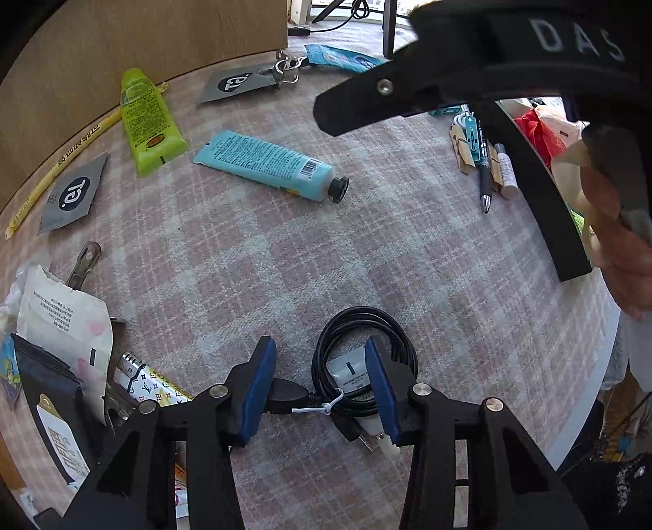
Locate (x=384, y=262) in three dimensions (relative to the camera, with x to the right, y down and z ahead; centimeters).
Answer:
(3.8, -0.7, 15.1)

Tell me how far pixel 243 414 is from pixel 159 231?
0.127m

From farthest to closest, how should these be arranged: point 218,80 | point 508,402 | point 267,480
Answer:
point 218,80 → point 508,402 → point 267,480

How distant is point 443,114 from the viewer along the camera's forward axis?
8.41 inches

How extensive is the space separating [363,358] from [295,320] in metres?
0.043

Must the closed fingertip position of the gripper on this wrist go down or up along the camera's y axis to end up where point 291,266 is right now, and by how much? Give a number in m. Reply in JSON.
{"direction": "up", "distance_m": 0.039}

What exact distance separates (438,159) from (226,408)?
230 millimetres

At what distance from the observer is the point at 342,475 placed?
0.110 meters

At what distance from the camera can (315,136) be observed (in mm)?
173

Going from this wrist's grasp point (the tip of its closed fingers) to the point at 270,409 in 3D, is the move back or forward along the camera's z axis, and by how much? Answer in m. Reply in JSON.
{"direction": "back", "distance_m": 0.024}

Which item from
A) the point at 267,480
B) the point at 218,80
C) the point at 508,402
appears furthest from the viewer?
the point at 218,80

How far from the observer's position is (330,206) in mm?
157

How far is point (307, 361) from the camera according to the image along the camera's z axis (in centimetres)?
12.9

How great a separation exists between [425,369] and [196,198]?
0.182 metres

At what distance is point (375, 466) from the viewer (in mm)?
114

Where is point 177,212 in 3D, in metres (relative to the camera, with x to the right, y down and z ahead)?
(-0.095, -0.040, 0.141)

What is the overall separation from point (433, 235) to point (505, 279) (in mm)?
78

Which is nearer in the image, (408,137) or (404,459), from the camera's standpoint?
(404,459)

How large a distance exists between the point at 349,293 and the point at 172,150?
16.7 centimetres

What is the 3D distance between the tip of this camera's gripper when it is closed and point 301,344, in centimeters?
1.2

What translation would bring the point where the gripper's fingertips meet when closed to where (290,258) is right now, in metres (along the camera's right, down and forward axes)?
(-0.018, -0.044, 0.013)

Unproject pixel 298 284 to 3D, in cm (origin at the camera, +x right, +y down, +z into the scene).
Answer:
(-1.3, 0.6, 14.0)

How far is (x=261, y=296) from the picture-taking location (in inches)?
5.31

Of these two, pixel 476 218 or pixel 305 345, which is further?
pixel 476 218

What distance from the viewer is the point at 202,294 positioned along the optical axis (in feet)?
0.425

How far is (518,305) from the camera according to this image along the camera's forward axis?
0.525 ft

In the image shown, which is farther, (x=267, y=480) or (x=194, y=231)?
(x=194, y=231)
